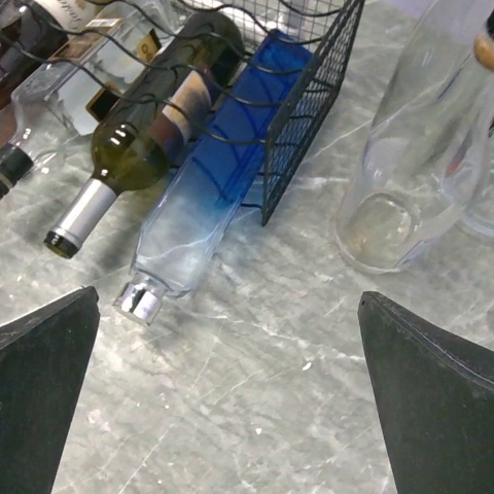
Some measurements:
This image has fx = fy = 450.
how much further forward from fingertips to the rack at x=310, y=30 -> 0.386 m
Tell the distance of the fingers tips to the wine bottle at x=28, y=23. -> 0.443 m
How far do I shift left or right to line up with the rack? -> right: 0.073 m
